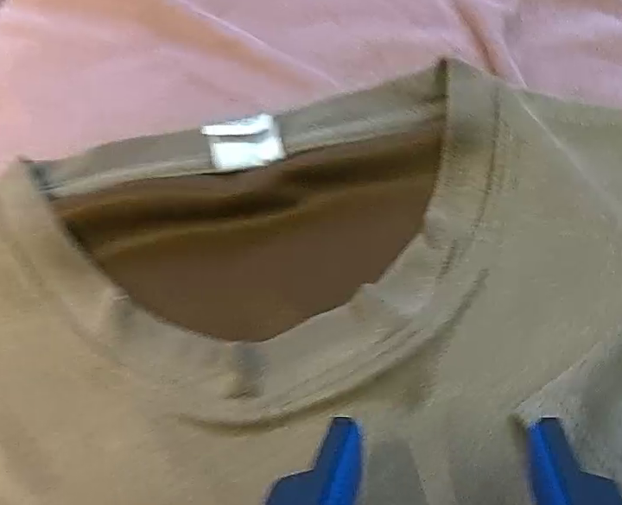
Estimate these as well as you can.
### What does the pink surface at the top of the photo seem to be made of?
Fabric

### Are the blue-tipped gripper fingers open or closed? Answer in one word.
Open

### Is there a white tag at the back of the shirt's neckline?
Yes, there is.

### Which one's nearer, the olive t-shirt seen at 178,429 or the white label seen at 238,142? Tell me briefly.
The olive t-shirt sits closer.

